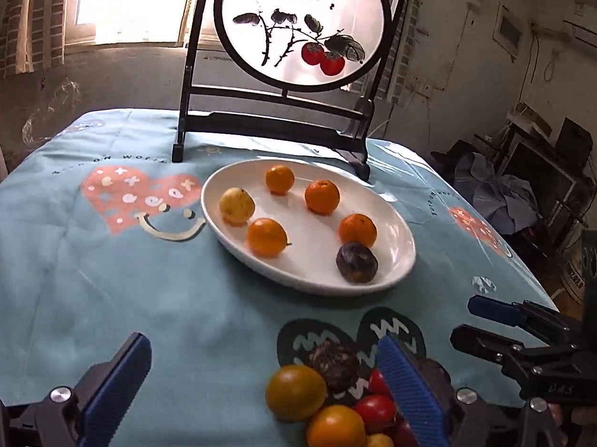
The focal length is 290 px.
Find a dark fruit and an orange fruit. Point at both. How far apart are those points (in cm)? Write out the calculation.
Dark fruit: at (356, 263), depth ≈ 26.9 cm
Orange fruit: at (335, 434), depth ≈ 14.4 cm
Gap in the image plane ≈ 10.8 cm
Depth gap = 26.9 − 14.4 = 12.5 cm
Total distance = √(gap in the image plane² + depth gap²) = √(10.8² + 12.5²) = 16.5 cm
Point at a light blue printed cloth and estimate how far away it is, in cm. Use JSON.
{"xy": [45, 284], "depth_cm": 19.7}
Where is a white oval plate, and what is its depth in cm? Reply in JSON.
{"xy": [306, 267], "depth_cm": 28.8}
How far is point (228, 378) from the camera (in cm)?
19.0
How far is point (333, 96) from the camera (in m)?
1.06
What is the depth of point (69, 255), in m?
0.23
